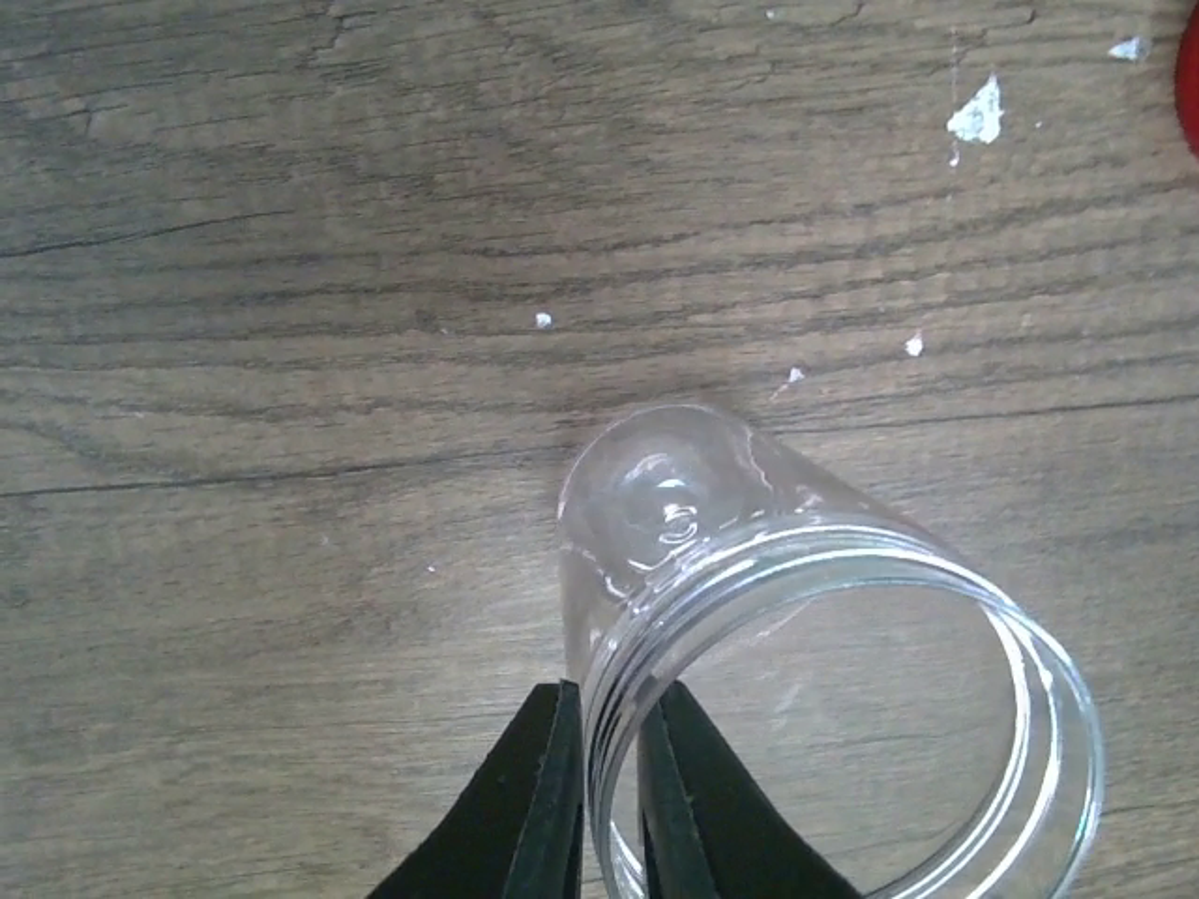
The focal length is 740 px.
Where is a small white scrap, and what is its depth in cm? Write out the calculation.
Position in the image: (976, 122)
Edge pixels: (962, 140), (1002, 98)
Size in the image = sqrt((1002 - 962)^2 + (140 - 98)^2) = 58 px
Real size: about 1.4 cm
Depth = focal length * real size / size in the image = 740 * 1.4 / 58 = 17.9 cm
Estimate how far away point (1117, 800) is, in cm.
23.8
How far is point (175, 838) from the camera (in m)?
0.211
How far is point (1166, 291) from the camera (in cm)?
20.1
